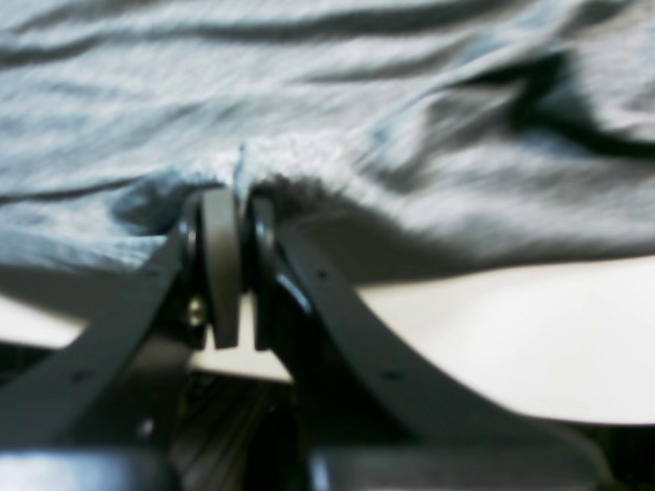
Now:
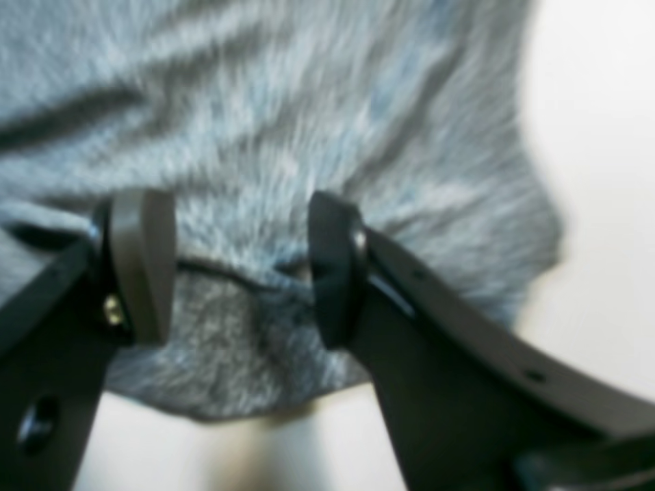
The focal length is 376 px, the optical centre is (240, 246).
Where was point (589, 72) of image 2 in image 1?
out of view
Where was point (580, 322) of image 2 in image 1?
out of view
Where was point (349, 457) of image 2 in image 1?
out of view
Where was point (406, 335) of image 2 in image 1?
on the gripper
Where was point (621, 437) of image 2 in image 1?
on the gripper
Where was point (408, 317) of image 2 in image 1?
on the gripper
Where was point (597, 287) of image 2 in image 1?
out of view
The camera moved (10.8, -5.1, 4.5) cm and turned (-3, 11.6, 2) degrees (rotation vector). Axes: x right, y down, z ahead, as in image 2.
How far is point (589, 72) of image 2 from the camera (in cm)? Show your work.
In image 1: out of view, so can't triangulate
Depth by eye ≈ 14.4 cm
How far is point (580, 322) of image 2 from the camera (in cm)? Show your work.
In image 1: out of view, so can't triangulate
Depth by eye ≈ 13.4 cm
